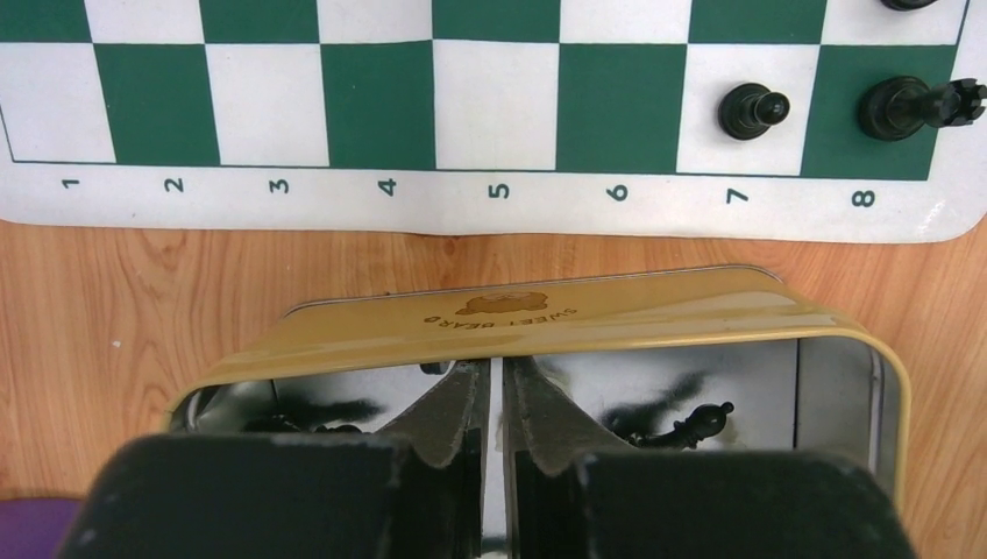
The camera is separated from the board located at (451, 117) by 15.5 cm.
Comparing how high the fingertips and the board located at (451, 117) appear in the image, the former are lower.
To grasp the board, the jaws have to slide left.
